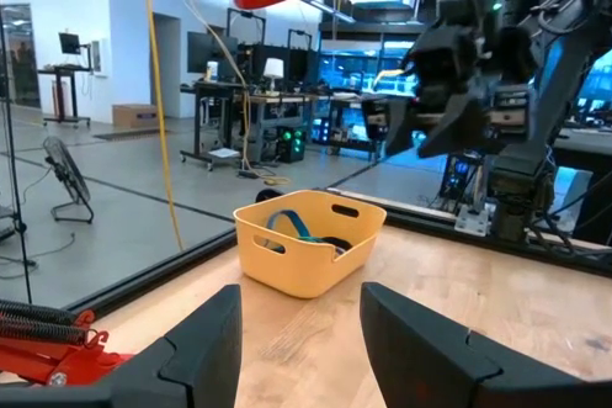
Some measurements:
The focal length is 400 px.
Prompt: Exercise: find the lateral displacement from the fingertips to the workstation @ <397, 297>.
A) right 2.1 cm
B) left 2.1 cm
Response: A

